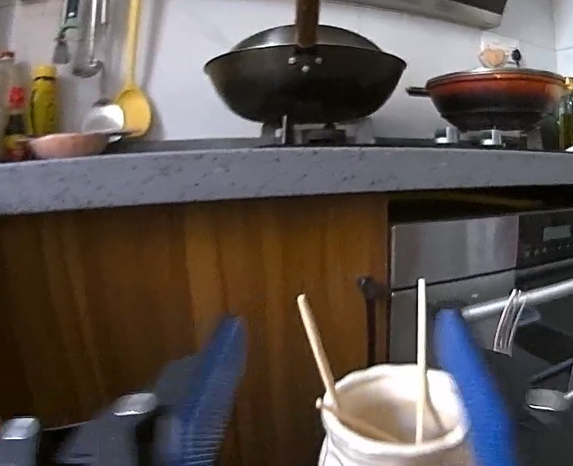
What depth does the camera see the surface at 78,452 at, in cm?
Approximately 6.8 cm.
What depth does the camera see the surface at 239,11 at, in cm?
Approximately 89.8 cm.
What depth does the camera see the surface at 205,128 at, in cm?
Approximately 92.5 cm.
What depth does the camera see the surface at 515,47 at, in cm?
Approximately 112.1 cm.
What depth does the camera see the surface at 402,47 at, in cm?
Approximately 102.2 cm.
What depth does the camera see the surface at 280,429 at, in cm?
Approximately 45.5 cm.
